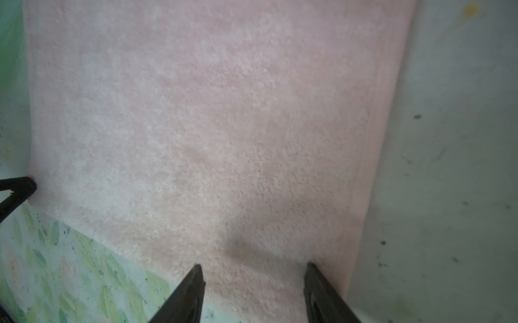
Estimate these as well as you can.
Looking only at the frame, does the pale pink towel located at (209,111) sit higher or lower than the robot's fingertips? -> In the frame, the pale pink towel located at (209,111) appears higher than the robot's fingertips.
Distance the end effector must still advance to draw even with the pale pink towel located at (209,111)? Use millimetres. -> Around 48 millimetres to go.
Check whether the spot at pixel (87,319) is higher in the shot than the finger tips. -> No.
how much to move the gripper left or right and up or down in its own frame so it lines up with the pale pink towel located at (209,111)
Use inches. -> Move 1.0 inches left and 2.7 inches up.
